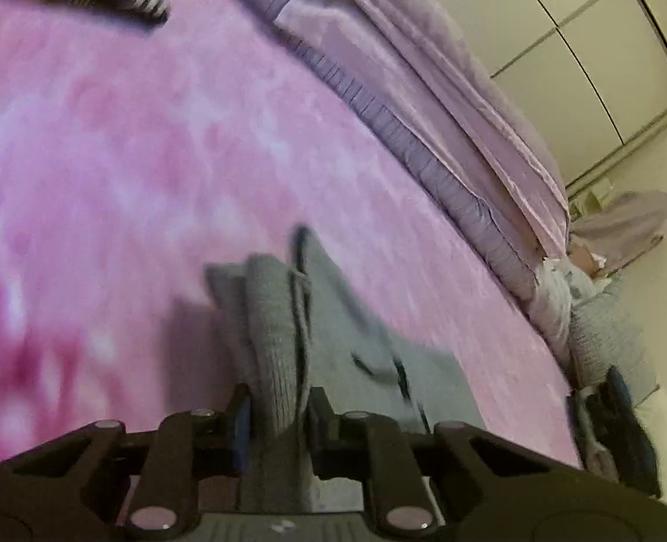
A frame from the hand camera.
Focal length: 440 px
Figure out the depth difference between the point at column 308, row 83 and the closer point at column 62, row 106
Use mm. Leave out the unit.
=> 423
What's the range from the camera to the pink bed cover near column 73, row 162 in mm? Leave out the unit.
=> 179
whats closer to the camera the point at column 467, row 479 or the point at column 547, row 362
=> point at column 467, row 479
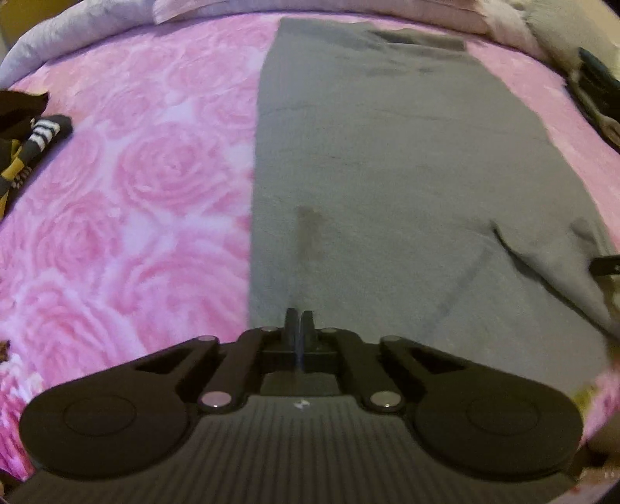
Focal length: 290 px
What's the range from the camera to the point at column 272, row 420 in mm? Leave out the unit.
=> 54
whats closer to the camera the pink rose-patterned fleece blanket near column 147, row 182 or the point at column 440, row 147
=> pink rose-patterned fleece blanket near column 147, row 182
